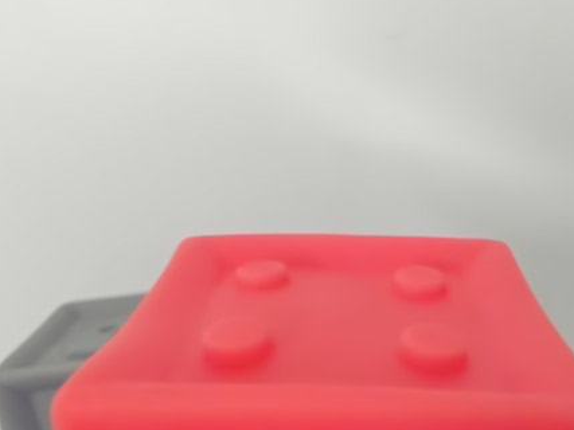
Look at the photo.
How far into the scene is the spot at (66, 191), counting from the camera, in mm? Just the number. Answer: 235
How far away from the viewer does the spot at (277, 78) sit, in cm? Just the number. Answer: 21.9
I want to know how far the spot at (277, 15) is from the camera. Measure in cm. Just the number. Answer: 21.4
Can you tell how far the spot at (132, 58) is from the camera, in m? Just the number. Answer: 0.222
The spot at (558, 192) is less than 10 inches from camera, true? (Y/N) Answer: Y
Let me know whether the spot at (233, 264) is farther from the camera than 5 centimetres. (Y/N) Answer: Y
